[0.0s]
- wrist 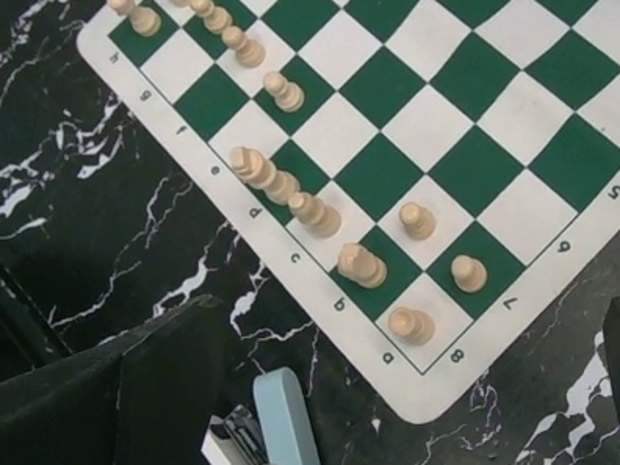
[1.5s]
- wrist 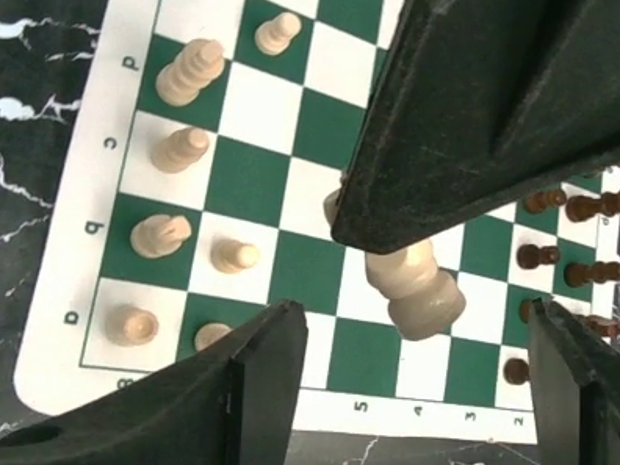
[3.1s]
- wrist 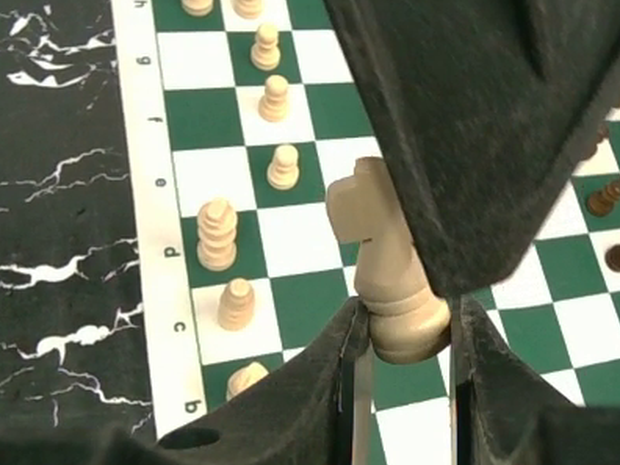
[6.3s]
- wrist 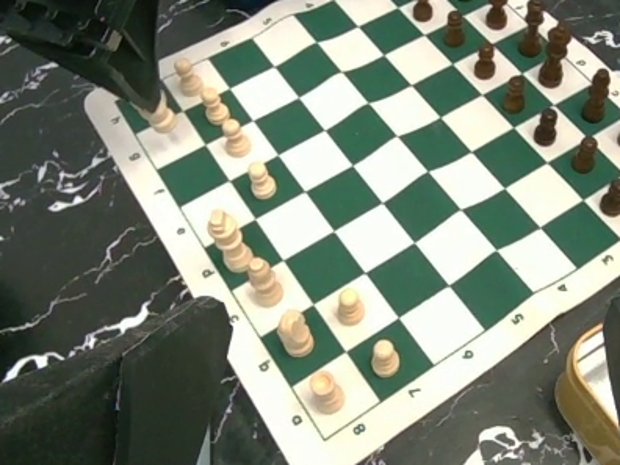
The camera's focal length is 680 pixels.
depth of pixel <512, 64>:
489 mm.
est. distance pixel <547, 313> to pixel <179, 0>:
387 mm.
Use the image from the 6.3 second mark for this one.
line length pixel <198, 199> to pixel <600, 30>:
327 mm.
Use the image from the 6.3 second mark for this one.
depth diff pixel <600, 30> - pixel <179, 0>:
-79 mm.
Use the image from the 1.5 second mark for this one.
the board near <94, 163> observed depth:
308 mm.
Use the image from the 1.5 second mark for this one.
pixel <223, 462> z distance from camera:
95 mm.
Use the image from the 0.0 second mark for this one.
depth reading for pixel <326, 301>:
358 mm.
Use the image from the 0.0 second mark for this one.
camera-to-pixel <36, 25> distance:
489 mm.
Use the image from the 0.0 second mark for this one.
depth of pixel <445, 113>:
356 mm.
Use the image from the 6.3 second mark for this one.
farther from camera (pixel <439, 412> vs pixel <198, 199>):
Pixel <198, 199>.
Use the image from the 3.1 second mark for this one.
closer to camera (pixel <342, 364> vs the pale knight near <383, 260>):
Pixel <342, 364>.
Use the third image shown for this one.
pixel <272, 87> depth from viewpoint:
358 mm.
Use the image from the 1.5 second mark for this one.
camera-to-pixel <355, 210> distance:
132 mm.
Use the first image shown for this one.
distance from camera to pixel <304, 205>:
332 mm.
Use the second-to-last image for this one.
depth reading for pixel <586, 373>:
338 mm.
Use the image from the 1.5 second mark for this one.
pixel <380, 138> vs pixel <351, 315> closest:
Pixel <380, 138>.
